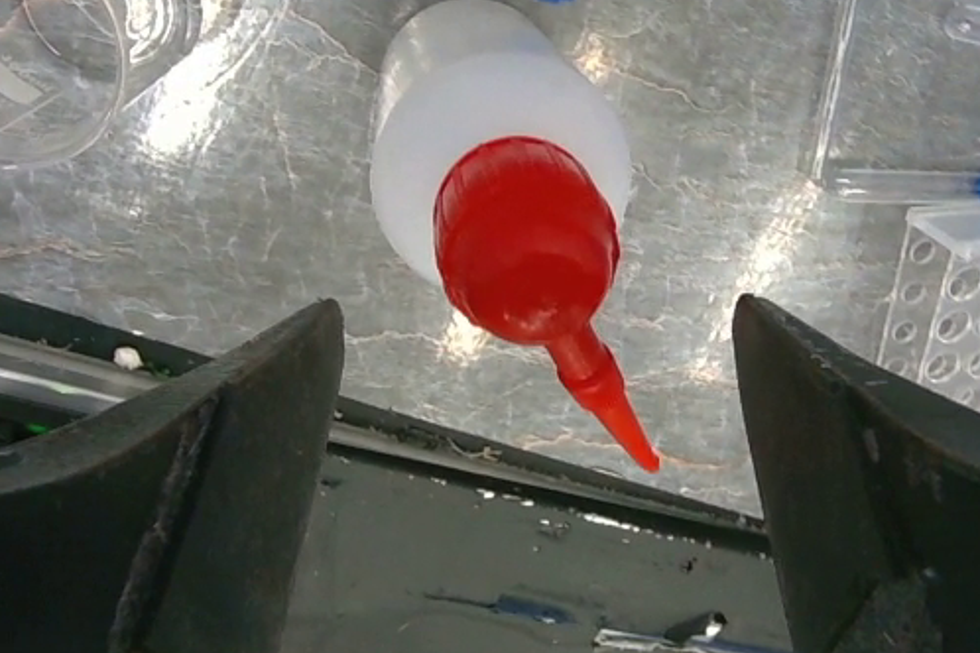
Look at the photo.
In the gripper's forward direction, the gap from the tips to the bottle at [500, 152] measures two centimetres.
